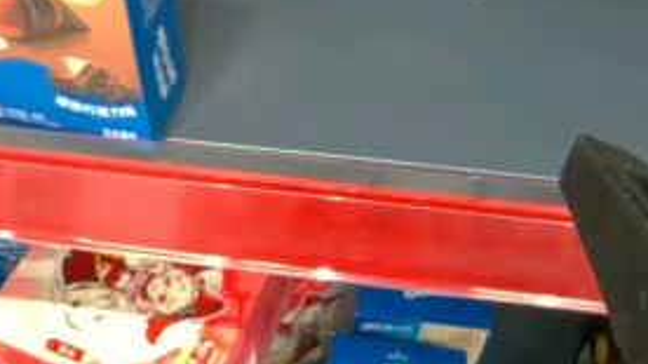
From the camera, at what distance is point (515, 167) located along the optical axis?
0.947 feet

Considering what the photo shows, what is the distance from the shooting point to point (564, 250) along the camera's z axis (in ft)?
0.933

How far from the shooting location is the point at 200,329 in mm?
428

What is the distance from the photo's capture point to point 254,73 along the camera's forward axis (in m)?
0.310

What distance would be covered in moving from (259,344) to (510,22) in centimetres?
25.1

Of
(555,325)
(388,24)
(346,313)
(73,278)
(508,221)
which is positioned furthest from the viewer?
(555,325)

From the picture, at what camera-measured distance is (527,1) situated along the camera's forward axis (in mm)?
346

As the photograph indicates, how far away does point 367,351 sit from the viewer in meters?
0.548

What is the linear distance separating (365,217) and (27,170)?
12.8 centimetres

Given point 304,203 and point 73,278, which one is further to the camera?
point 73,278

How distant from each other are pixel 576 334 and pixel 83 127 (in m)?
0.540

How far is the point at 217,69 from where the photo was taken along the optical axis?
0.310 m

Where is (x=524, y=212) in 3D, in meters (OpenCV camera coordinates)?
(0.068, 0.011, 0.281)

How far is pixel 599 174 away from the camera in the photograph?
12.1 centimetres

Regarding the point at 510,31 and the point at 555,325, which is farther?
the point at 555,325

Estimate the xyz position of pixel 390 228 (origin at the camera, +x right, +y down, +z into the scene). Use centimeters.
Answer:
(2.3, 1.7, 28.4)

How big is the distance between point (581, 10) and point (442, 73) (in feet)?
0.241

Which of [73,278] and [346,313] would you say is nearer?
[73,278]

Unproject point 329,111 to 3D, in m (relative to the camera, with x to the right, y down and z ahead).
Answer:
(0.001, -0.027, 0.300)

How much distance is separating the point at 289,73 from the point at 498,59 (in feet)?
0.276

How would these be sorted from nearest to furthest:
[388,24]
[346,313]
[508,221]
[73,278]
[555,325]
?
[508,221] < [388,24] < [73,278] < [346,313] < [555,325]

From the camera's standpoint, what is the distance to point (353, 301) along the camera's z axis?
1.940ft

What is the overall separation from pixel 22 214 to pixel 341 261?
0.124 metres
